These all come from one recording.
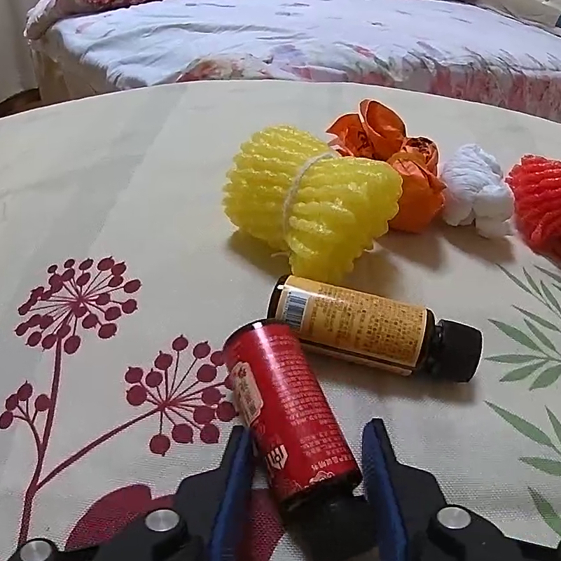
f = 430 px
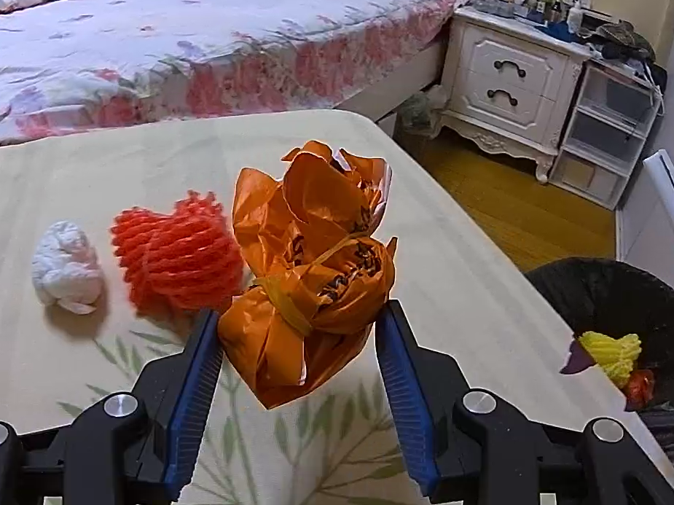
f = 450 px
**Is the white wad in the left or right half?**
Left.

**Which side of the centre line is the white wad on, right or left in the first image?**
Right.

